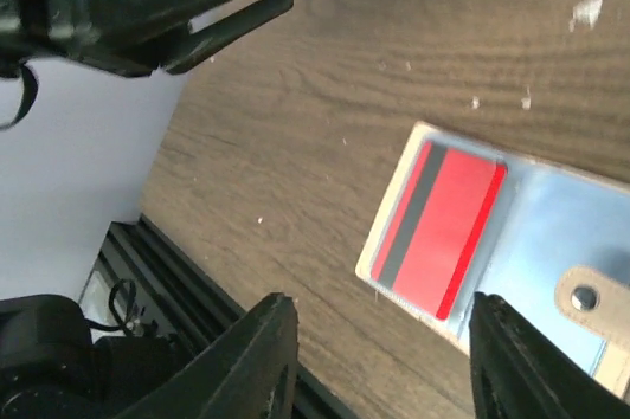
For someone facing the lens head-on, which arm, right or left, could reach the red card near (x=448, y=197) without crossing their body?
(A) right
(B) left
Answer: (B) left
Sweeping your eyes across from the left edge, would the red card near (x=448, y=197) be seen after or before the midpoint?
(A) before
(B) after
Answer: (B) after
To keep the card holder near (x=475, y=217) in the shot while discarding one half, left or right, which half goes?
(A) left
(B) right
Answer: (A) left
